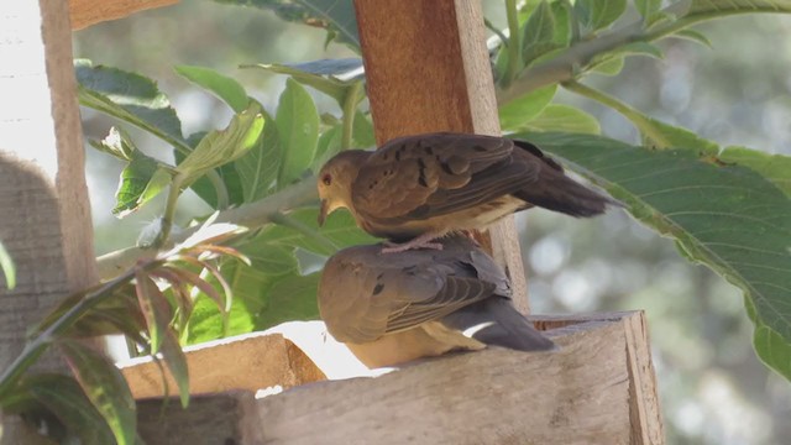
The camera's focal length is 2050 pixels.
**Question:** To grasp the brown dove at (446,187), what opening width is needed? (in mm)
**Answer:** 63 millimetres

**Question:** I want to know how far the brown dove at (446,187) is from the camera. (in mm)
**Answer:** 1125 millimetres

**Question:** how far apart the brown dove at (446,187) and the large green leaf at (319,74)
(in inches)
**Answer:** 7.3 inches

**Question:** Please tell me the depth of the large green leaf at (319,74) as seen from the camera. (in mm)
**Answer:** 1278 millimetres

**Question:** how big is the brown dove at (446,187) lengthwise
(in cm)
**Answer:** 16.2 centimetres

